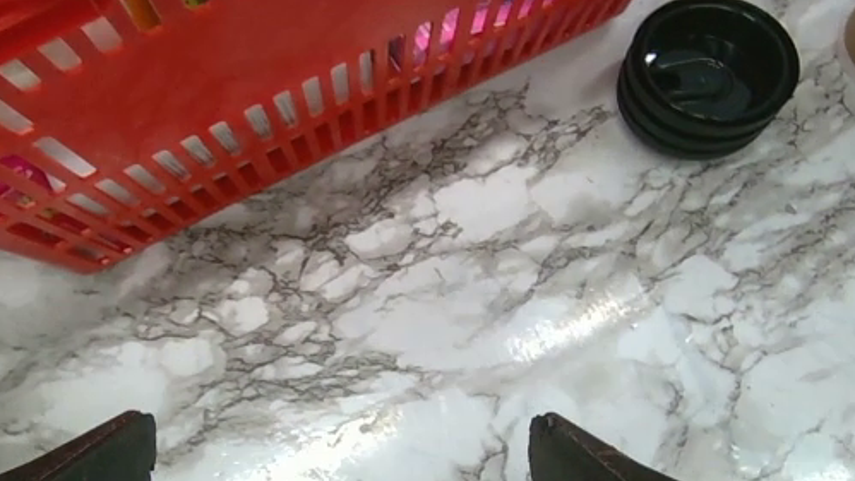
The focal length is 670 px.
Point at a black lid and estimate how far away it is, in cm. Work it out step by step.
Location: (711, 67)
Edges: (669, 153), (744, 3)
Size in the image = √((744 − 669)² + (153 − 3)²) = 168 px
True size ≈ 9.3 cm
Depth = focal length × true size ÷ size in the image = 670 × 9.3 ÷ 168 = 37.1 cm
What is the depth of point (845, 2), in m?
0.419
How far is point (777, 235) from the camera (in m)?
0.394
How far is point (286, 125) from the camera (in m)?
0.347
